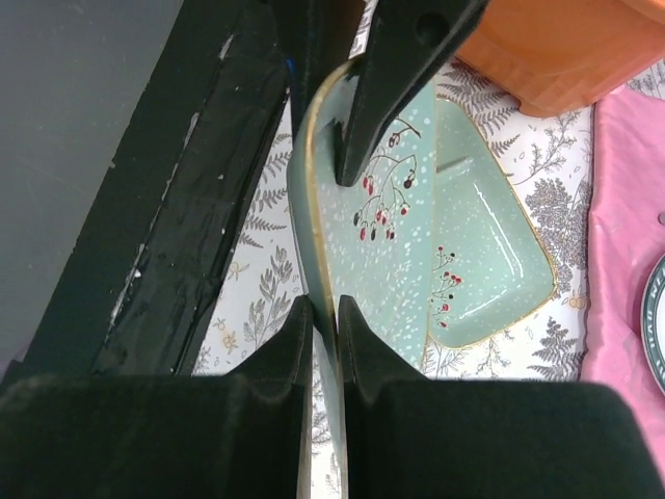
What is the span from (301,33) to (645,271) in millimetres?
424

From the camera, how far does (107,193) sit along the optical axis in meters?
0.36

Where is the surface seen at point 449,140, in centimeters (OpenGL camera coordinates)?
(11.0, 10.7, -38.4)

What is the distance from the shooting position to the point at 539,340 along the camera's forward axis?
0.38 m

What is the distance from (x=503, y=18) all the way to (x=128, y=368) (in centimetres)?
41.6

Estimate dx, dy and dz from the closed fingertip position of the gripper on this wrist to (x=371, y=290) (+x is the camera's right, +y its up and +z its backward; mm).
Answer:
(21, 0, -61)

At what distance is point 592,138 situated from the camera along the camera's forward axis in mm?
417

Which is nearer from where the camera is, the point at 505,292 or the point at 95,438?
the point at 95,438

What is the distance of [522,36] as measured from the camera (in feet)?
1.06

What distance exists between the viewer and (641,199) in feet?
1.32

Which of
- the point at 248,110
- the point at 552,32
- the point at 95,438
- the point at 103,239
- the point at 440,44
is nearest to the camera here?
the point at 95,438

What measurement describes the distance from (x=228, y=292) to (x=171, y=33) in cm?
25.9

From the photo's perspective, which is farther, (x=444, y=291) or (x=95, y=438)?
(x=444, y=291)

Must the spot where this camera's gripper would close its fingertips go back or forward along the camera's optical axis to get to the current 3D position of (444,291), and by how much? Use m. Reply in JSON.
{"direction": "forward", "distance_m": 0.219}

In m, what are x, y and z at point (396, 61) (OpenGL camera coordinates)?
(0.017, 0.052, -0.109)

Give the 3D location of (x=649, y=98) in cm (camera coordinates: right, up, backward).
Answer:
(32.5, 16.0, -41.4)

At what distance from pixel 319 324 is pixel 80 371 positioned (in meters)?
0.29

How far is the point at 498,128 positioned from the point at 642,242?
0.18 m

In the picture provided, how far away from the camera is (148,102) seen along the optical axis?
378 mm

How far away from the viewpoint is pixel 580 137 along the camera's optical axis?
416 millimetres

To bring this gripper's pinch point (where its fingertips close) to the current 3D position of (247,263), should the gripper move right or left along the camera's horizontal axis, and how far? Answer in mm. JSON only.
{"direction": "left", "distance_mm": 74}

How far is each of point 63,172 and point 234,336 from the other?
21.2 centimetres

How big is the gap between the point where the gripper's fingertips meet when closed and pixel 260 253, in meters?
0.23

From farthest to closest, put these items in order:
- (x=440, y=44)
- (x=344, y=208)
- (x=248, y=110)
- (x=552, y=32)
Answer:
(x=248, y=110) → (x=552, y=32) → (x=344, y=208) → (x=440, y=44)

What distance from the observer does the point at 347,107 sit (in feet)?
0.48

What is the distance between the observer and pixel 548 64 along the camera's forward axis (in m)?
0.33

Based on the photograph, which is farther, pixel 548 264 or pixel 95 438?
pixel 548 264
